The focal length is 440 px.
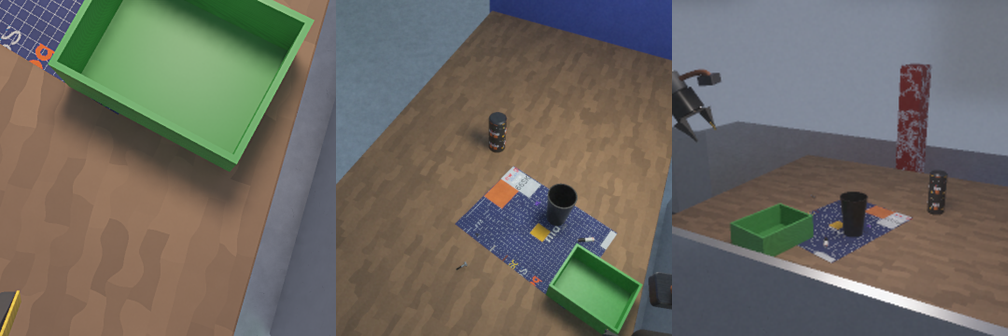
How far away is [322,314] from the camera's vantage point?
2.975 ft

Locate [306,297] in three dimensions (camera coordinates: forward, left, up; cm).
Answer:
(104.0, -32.2, -30.1)

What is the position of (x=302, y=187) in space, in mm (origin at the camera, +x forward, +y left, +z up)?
(1311, -393, -56)

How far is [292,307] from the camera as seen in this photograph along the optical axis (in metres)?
1.126

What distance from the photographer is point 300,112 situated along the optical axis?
4.376 feet

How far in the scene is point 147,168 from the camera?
42.0cm

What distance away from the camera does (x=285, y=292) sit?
48.38 inches

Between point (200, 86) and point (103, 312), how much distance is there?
0.230m

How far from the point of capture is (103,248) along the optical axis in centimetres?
41.4

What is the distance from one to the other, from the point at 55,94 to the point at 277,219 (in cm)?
99.7

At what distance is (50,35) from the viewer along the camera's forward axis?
0.437 meters

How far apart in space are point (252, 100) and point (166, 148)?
9.2cm

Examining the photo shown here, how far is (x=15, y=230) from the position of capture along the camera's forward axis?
420mm

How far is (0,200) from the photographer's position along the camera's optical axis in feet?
1.390

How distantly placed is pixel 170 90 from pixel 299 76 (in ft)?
0.401

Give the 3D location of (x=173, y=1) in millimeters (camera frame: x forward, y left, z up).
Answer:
(431, -5, 162)

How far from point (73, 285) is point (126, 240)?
0.065 metres
